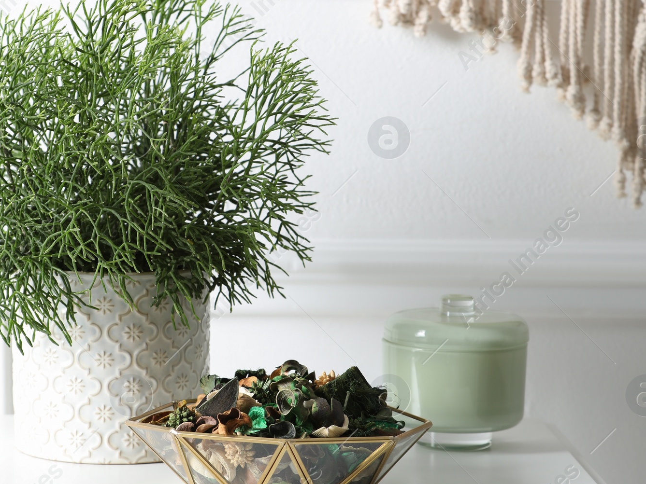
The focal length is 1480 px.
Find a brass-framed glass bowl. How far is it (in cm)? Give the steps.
Pixel: (275, 463)
Edge pixels: (136, 435), (391, 467)
Apparent size = sqrt((391 - 136)^2 + (467 - 435)^2) = 257 px
True size ≈ 17.6 cm
Depth = focal length * true size / apparent size = 1480 * 17.6 / 257 = 101.4 cm
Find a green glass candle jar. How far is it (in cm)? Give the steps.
Pixel: (458, 369)
Edge pixels: (414, 310), (503, 428)
Apparent size = sqrt((503 - 414)^2 + (428 - 310)^2) = 148 px
True size ≈ 11.6 cm
Depth = focal length * true size / apparent size = 1480 * 11.6 / 148 = 116.0 cm
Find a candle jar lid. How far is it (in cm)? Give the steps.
Pixel: (457, 327)
Edge pixels: (385, 325), (528, 328)
Apparent size = sqrt((528 - 385)^2 + (328 - 325)^2) = 143 px
True size ≈ 11.2 cm
Depth = focal length * true size / apparent size = 1480 * 11.2 / 143 = 115.9 cm
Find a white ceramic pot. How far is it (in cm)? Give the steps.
Pixel: (106, 377)
Edge pixels: (18, 447), (206, 303)
Apparent size = sqrt((206 - 18)^2 + (447 - 303)^2) = 237 px
True size ≈ 17.7 cm
Depth = focal length * true size / apparent size = 1480 * 17.7 / 237 = 110.5 cm
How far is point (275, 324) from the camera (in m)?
1.387
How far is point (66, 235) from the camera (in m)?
1.044
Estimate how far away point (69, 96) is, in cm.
105.9
